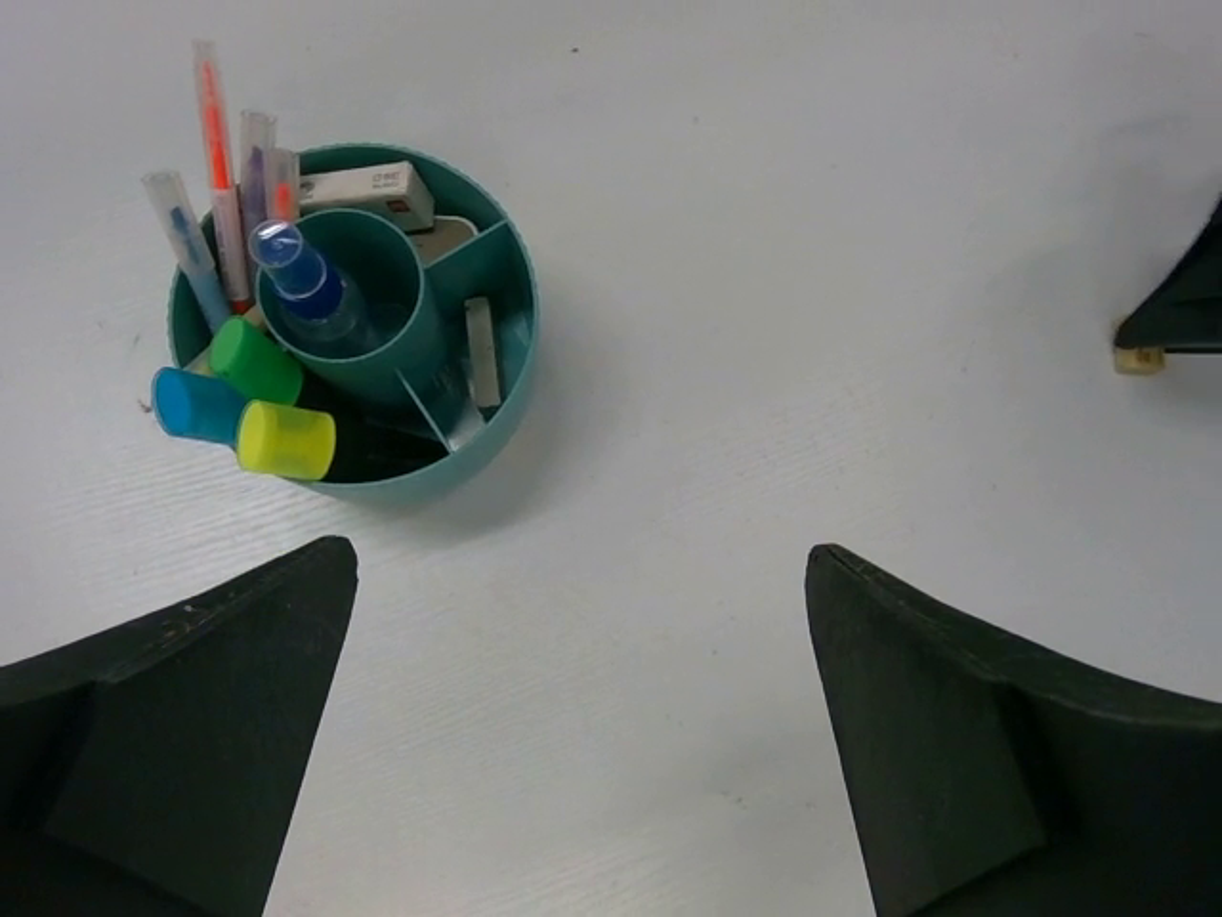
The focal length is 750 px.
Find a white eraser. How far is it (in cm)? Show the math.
Location: (482, 335)
Opposite edges: (479, 298), (487, 406)
Apparent size = sqrt((487 - 479)**2 + (406 - 298)**2) = 108 px
Actual size ~ 5.3 cm
Distance = focal length * actual size / apparent size = 750 * 5.3 / 108 = 36.8 cm
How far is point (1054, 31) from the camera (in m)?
0.466
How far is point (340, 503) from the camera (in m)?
0.382
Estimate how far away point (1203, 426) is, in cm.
42.7
